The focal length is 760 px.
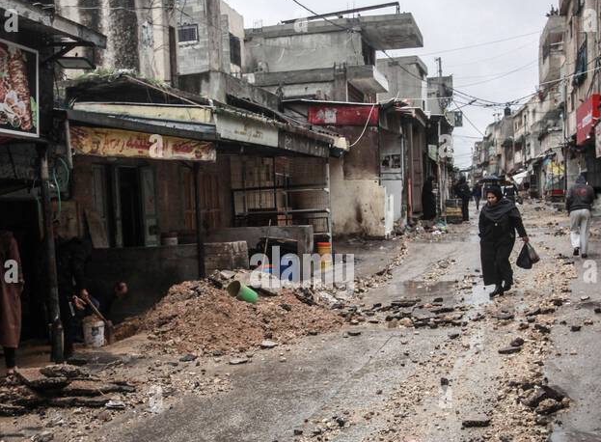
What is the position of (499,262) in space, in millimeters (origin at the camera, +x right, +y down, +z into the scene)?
(3296, 694, 12664)

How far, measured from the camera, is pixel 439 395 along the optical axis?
23.1 ft

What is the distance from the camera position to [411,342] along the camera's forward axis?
9945 millimetres

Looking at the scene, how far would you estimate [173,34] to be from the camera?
22.9m

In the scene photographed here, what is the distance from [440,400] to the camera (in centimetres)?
683

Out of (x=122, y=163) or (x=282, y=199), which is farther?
(x=282, y=199)

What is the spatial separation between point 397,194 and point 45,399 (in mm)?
23259

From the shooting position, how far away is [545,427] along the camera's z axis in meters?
5.56

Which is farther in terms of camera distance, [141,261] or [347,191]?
[347,191]

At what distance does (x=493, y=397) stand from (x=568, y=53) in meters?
39.1

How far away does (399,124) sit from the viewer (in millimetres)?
30437

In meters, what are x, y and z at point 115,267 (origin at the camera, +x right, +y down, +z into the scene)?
(-3.19, 0.82, 13.17)

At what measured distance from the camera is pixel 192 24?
25078mm

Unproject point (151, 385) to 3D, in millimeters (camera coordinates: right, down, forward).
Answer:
(-1629, 1804, 8224)

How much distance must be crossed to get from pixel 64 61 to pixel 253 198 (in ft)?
38.9

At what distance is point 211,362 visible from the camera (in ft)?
31.1

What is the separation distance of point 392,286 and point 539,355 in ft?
25.4

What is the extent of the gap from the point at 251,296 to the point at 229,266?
1.62 meters

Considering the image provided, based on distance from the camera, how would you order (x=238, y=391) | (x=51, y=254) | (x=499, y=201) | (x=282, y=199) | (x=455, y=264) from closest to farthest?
(x=238, y=391), (x=51, y=254), (x=499, y=201), (x=455, y=264), (x=282, y=199)

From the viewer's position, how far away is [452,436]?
573 cm

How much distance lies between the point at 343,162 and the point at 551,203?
2808 cm

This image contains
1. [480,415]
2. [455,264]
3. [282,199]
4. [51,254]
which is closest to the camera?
[480,415]

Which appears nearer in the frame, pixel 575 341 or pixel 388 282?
pixel 575 341
